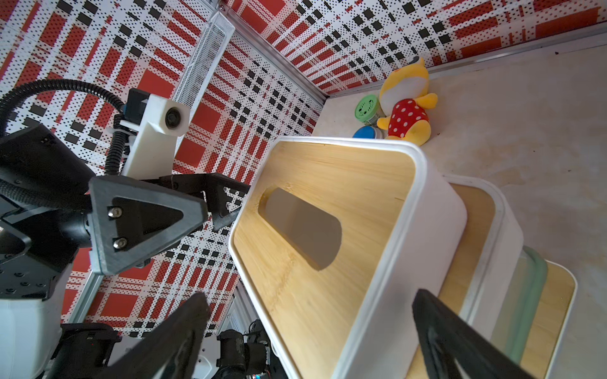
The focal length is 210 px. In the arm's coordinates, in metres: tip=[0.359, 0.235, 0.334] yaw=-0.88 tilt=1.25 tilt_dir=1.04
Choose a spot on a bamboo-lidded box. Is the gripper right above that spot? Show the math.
Bamboo-lidded box: at (351, 223)
Spot straight below the gripper: (329, 311)
Offset right in the picture: about 0.019 m
Offset up in the picture: about 0.037 m
Picture right, in the arm's axes = (cos(yaw), sin(yaw)) = (cos(-0.88), sin(-0.88)) = (0.637, -0.771)
Picture up, in the arm's axes = (-sin(yaw), cos(yaw)) = (0.771, 0.637)
Move = offset right * picture right + offset up * picture up = 0.019 * (0.637, -0.771) + 0.037 * (0.771, 0.637) = (0.041, 0.009) m
New position = tip + move = (0.359, 0.235) + (0.041, 0.009) = (0.400, 0.244) m
Length of the move = sqrt(0.041^2 + 0.009^2) = 0.042 m
Lined up (within 0.02 m)? 0.042 >= 0.02, so no
